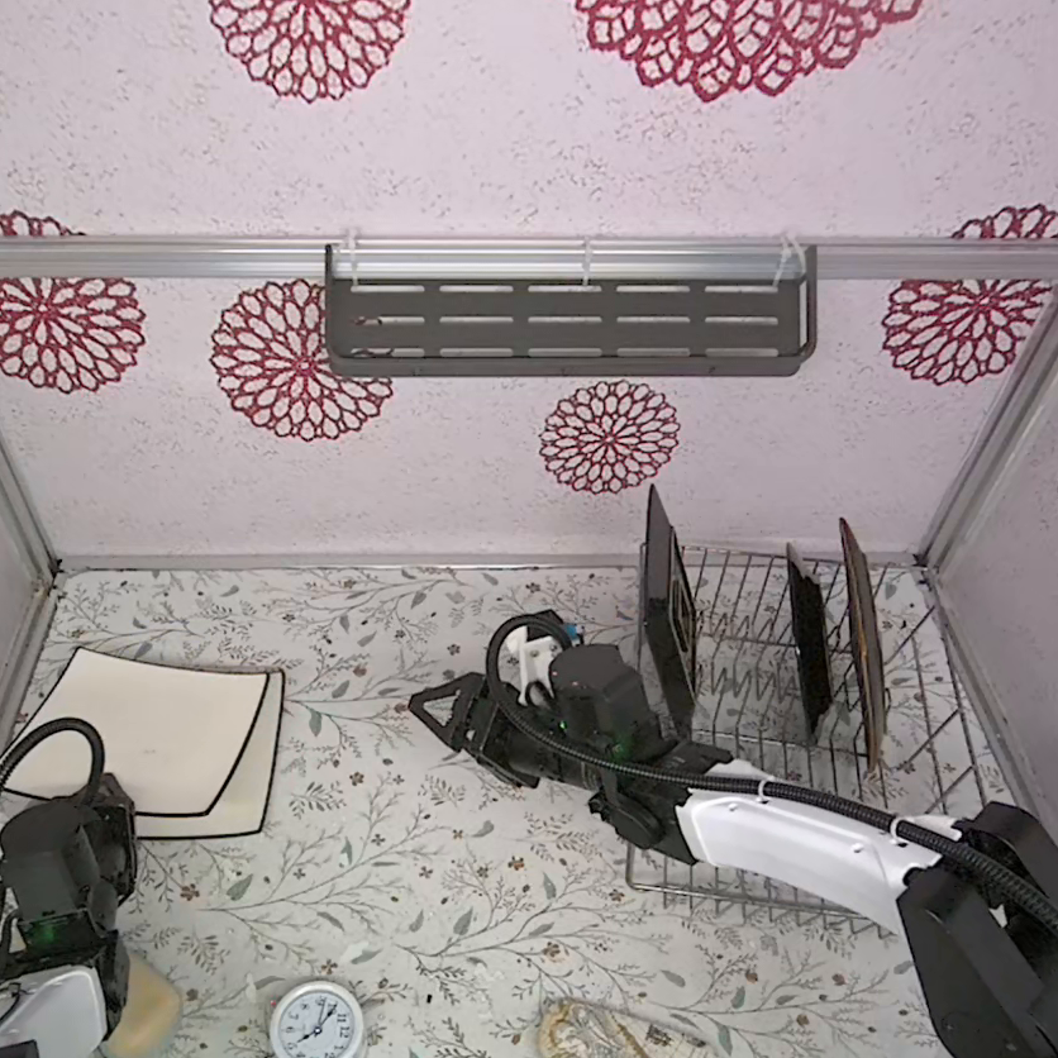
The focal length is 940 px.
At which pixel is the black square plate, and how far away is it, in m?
(668, 616), 0.922 m
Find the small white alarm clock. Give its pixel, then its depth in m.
(318, 1034), 0.823 m
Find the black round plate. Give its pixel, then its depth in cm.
(808, 599), 95.3 cm
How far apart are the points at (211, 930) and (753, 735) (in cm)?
61.0
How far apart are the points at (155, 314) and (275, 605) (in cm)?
36.8
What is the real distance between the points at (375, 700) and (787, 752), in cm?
46.6
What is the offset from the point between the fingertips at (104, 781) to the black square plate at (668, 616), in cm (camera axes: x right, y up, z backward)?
54.2, 15.7, -2.8
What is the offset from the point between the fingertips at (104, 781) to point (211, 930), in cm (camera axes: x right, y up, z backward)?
9.4, -15.1, -3.2
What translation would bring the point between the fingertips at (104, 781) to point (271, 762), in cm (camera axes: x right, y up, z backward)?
13.3, 0.2, -13.5
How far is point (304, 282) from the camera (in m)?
0.982
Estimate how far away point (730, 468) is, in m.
1.184
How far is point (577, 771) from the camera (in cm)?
73.8
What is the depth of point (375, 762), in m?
1.051
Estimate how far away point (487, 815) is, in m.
1.003
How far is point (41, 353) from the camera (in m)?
1.035
